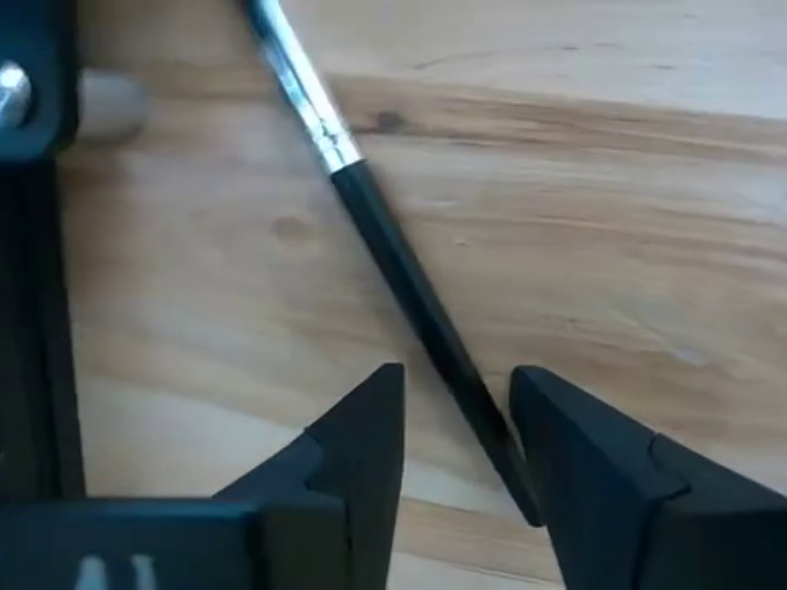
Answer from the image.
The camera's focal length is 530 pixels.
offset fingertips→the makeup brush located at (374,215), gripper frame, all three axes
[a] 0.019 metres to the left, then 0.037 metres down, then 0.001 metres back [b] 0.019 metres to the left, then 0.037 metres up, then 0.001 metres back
[b]

